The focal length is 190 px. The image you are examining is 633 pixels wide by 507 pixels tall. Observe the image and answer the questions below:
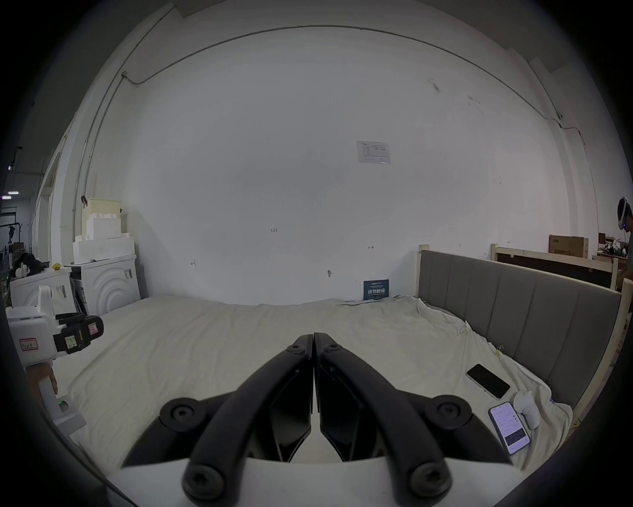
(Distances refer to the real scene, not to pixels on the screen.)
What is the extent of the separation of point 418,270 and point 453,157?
37.31 inches

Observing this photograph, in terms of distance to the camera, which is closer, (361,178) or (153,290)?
(361,178)

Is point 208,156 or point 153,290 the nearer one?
point 208,156

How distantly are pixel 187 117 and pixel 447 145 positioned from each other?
213.6cm

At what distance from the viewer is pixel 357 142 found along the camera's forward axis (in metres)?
1.087

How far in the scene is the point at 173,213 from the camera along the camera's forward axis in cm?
114.1

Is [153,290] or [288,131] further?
[153,290]

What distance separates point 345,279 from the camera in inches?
46.23

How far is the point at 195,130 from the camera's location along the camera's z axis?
1.069 metres

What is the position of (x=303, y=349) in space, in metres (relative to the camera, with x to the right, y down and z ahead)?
(-0.006, 0.048, 0.085)

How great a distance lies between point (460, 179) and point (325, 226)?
112.7cm

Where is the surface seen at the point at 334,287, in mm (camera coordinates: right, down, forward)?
(110, 210, 1178)

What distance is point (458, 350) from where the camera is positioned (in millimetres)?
465

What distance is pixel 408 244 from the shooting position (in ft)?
3.773

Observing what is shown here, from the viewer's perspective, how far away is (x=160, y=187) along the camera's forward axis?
1.120 m

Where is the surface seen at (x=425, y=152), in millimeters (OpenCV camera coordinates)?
(783, -729, 1082)

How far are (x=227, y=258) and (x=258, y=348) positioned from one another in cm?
73.7

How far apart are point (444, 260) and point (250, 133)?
1.429 metres

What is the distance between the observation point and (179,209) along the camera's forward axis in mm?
1137

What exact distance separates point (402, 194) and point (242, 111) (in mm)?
1298

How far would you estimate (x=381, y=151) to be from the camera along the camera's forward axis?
109.2 centimetres
